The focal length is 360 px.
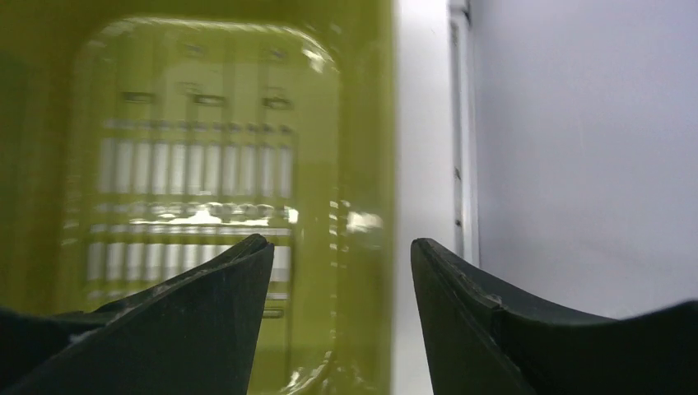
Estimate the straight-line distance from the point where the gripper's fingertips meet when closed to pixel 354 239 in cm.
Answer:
17.5

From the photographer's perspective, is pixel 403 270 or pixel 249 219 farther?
pixel 403 270

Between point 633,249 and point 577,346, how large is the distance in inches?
9.38

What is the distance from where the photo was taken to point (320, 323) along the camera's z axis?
32.8cm

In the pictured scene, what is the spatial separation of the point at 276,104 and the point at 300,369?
0.25 meters

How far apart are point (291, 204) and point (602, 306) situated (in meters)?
0.26

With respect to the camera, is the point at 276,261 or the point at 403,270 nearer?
the point at 276,261

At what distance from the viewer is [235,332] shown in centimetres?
10.3

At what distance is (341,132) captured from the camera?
34.7cm

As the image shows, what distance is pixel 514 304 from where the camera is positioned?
7.5 cm

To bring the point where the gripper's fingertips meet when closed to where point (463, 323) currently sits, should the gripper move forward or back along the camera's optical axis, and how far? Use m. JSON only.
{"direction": "back", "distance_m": 0.064}

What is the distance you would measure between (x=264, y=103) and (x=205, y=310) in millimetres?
286

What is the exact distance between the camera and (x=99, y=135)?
1.047ft

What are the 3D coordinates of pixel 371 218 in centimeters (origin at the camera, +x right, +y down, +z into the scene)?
(2.1, 1.9, 30.0)

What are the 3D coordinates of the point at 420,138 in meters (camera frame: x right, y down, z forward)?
(0.078, -0.061, 0.377)

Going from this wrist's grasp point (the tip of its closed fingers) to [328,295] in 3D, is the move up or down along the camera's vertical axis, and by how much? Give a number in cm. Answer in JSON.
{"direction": "down", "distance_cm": 7.4}

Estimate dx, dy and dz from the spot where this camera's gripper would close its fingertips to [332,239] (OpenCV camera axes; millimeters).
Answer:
(-10, 23, 186)

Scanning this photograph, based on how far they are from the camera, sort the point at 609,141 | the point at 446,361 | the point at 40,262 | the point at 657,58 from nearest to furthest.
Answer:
the point at 446,361, the point at 657,58, the point at 609,141, the point at 40,262

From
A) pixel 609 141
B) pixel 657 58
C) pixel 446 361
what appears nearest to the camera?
pixel 446 361

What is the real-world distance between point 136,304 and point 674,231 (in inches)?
10.49

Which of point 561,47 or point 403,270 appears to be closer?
point 561,47

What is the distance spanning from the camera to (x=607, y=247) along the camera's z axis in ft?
0.81

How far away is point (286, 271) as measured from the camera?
32.9 cm

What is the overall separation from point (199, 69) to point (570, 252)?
0.36m

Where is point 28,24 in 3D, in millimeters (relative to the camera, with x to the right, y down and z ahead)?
(-243, -131, 269)

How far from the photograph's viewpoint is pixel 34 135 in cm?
27.4

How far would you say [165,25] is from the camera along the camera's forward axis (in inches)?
13.13
